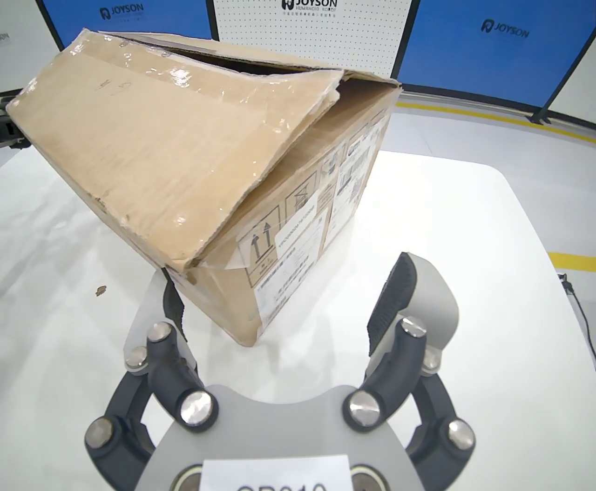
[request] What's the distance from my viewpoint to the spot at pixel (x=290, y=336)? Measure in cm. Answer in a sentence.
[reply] Measured from the camera, the spot at pixel (x=290, y=336) is 23.8 cm away.
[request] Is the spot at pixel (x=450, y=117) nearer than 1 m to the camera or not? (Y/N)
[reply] N
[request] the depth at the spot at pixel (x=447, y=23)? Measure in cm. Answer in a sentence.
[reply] The z-distance from the camera to the spot at pixel (x=447, y=23) is 153.7 cm.
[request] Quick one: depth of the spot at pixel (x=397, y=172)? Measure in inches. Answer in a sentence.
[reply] Seen from the camera, the spot at pixel (x=397, y=172) lies at a depth of 15.4 in.
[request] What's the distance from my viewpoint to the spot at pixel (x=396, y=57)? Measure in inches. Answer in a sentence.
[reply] In this image, the depth of the spot at pixel (x=396, y=57) is roughly 70.4 in.
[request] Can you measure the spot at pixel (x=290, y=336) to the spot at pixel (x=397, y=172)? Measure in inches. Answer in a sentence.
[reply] In the real scene, the spot at pixel (x=290, y=336) and the spot at pixel (x=397, y=172) are separated by 13.0 in, point to point.
